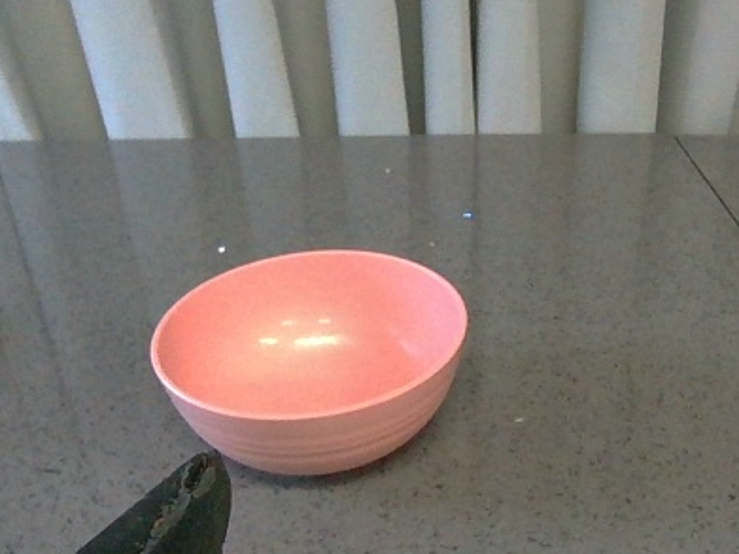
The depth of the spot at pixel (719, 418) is thirty-four centimetres.
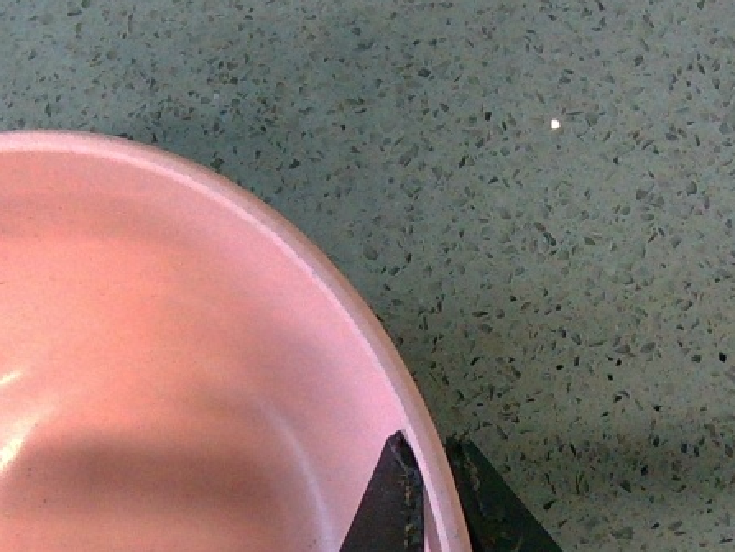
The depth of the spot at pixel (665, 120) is seventeen centimetres.
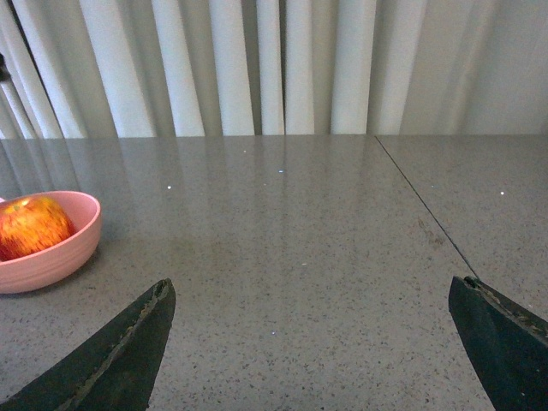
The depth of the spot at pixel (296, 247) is thirty-nine centimetres.
